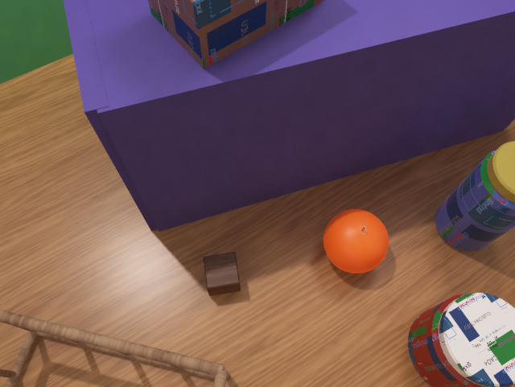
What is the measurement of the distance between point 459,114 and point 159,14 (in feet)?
1.19

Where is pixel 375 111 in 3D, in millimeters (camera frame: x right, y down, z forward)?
(121, -84, 439)

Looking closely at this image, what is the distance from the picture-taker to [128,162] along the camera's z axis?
0.38m

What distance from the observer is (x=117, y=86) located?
324 mm

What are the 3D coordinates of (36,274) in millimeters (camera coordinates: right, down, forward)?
(-257, 94, 500)

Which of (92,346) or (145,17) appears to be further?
(92,346)

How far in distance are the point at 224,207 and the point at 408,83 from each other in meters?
0.25

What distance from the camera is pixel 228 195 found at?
500 mm

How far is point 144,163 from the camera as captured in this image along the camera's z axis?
15.25 inches

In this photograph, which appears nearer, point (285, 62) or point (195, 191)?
point (285, 62)

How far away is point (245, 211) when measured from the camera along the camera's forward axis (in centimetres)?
54.0

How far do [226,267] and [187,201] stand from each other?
8.5cm

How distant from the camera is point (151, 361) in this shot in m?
0.45

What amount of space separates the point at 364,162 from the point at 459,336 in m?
0.23

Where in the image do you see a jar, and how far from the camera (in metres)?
(465, 342), 0.384 metres

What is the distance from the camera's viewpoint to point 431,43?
0.37 m

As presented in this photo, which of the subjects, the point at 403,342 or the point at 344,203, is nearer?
the point at 403,342

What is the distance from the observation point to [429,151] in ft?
1.91
